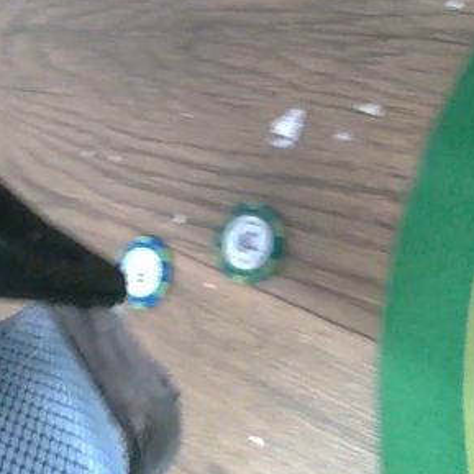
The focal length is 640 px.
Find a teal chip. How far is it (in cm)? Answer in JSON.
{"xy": [251, 237], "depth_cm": 30.6}
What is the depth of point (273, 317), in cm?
29.4
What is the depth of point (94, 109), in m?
0.406
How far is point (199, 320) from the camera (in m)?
0.323
